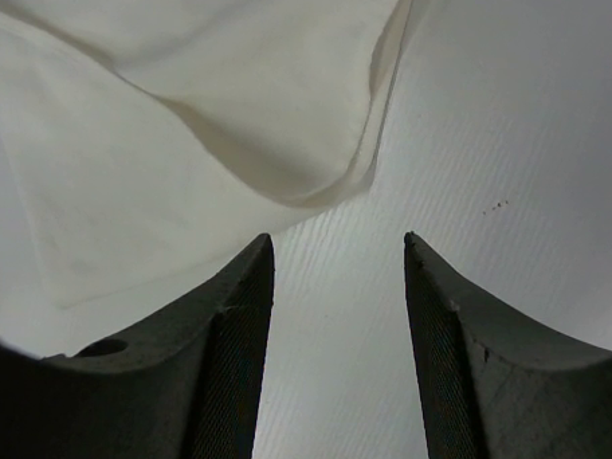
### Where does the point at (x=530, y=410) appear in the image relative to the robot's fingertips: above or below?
below

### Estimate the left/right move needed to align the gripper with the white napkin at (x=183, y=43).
left by 92 millimeters

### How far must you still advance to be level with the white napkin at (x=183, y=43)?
177 millimeters

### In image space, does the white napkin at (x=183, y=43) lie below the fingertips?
no

